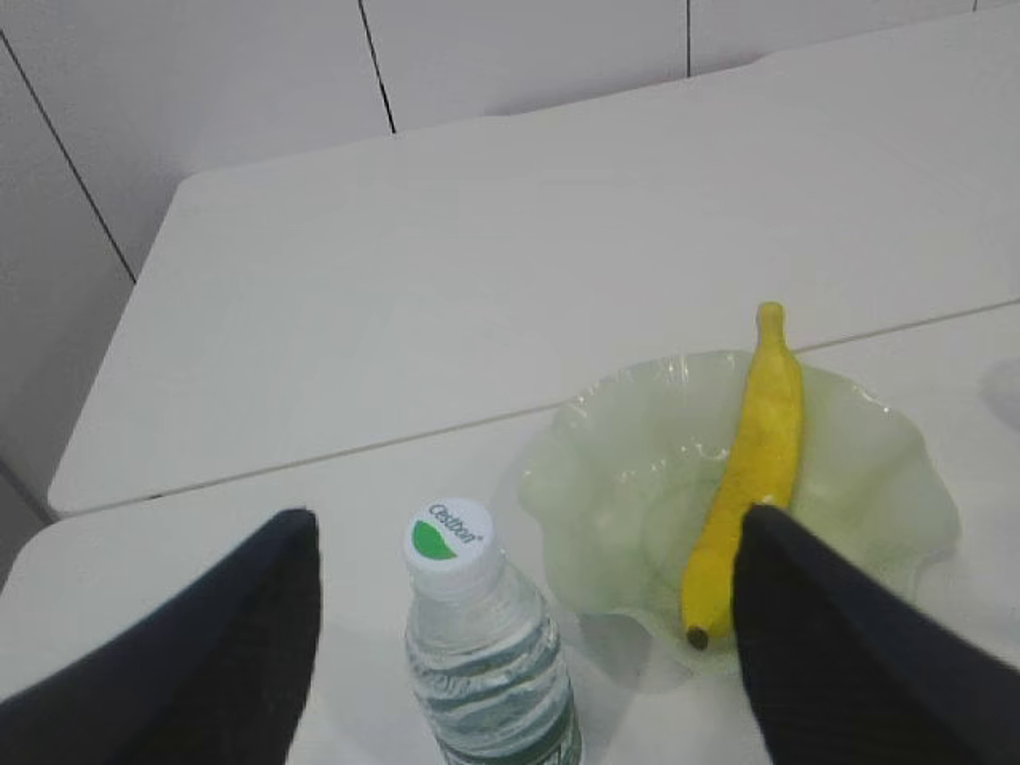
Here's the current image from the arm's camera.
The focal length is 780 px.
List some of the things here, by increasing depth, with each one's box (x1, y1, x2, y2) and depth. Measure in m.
clear plastic water bottle: [405, 499, 582, 765]; 0.273 m
yellow banana: [681, 303, 803, 650]; 0.444 m
pale green bowl: [520, 352, 959, 671]; 0.484 m

